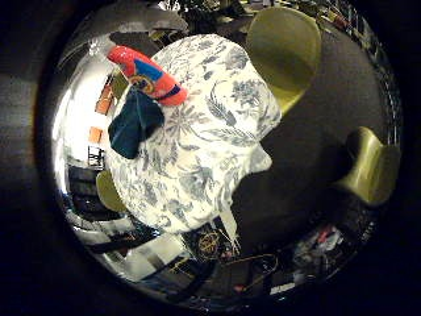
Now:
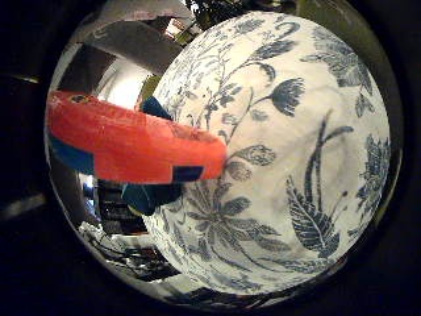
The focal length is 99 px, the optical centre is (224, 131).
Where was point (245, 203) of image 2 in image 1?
[193, 107]
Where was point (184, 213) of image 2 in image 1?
[163, 132]
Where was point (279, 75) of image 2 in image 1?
[207, 69]
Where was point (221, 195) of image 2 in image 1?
[184, 109]
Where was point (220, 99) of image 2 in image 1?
[186, 78]
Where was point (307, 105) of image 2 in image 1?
[213, 76]
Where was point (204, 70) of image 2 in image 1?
[179, 66]
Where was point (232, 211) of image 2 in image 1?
[188, 113]
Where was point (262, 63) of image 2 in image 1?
[203, 65]
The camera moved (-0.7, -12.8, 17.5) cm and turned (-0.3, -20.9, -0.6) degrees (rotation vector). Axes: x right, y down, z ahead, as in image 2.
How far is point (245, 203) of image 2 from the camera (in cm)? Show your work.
Match in image 1: (193, 107)
Lens distortion: too large to triangulate
Estimated depth: about 7.6 cm
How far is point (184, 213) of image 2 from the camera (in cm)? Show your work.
Match in image 1: (163, 132)
Lens distortion: too large to triangulate
Estimated depth: about 11.9 cm
